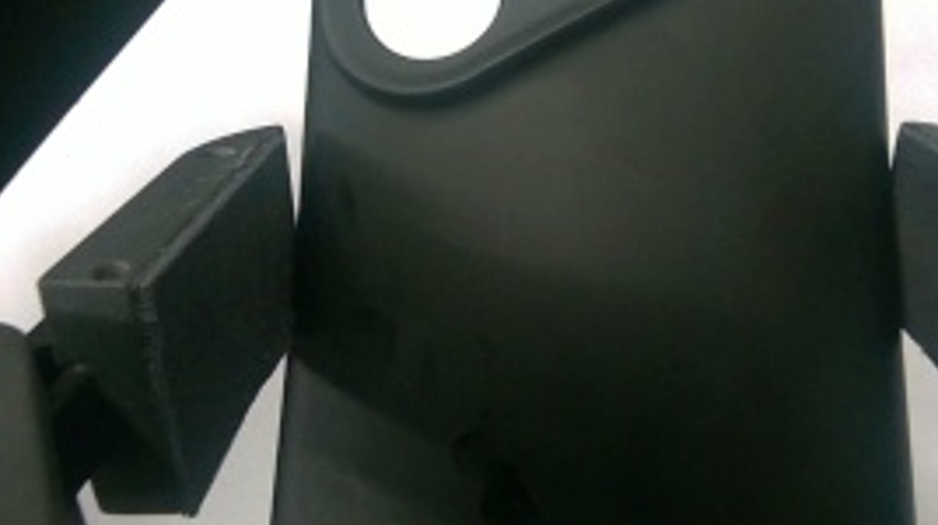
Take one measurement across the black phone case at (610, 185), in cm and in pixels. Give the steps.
True span ≈ 7.0 cm
Opposite edges: (306, 185), (887, 185)
Span in the image = 887 − 306 = 581 px
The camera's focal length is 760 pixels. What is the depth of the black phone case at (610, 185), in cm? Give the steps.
Distance from the camera = focal length × true span ÷ span in the image = 760 × 7.0 ÷ 581 = 9.2 cm
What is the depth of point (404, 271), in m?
0.09
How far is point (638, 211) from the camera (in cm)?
8.7
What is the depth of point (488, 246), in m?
0.09
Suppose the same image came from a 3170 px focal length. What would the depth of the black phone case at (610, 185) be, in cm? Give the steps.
Distance from the camera = focal length × true span ÷ span in the image = 3170 × 7.0 ÷ 581 = 38.2 cm
